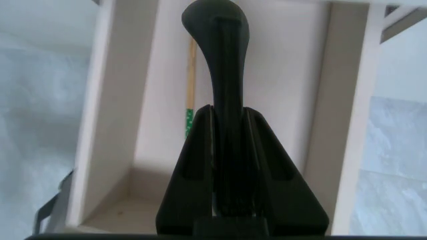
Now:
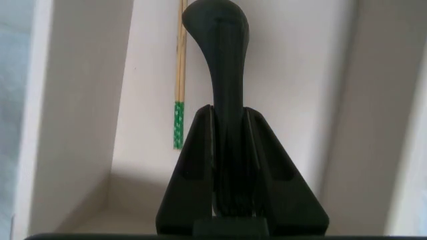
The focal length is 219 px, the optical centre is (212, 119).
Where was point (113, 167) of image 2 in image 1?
[135, 162]
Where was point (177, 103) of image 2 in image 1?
[188, 110]
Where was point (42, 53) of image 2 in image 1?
[98, 73]
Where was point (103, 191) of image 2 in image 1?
[127, 181]
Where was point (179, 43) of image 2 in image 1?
[190, 64]
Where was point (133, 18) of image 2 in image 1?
[154, 44]
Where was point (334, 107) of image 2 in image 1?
[312, 113]
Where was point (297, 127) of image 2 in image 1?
[283, 129]
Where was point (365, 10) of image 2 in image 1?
[331, 40]
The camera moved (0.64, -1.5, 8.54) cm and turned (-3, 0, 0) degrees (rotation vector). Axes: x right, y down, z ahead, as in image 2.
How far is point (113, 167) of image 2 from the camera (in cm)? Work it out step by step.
In image 1: (135, 162)
Lens distortion: small
Without the rotation = (135, 162) rotated by (3, 0, 0) degrees = (136, 150)
Shift in x = 136 - 113 = 23 px
Pixels from centre = 136 - 212 = -76 px
Depth = (focal length * move right - pixels from centre * move ahead) / shift = (219 * 0.64 - (-76) * 8.54) / 23 = (140.16 - (-649.04)) / 23 = 789.2 / 23 = 34.3 cm
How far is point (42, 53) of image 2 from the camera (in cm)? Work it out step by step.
In image 1: (98, 73)
Lens distortion: small
Without the rotation = (98, 73) rotated by (3, 0, 0) degrees = (97, 61)
Shift in x = 97 - 42 = 55 px
Pixels from centre = 97 - 212 = -115 px
Depth = (focal length * move right - pixels from centre * move ahead) / shift = (219 * 0.64 - (-115) * 8.54) / 55 = (140.16 - (-982.1)) / 55 = 1122.26 / 55 = 20.4 cm
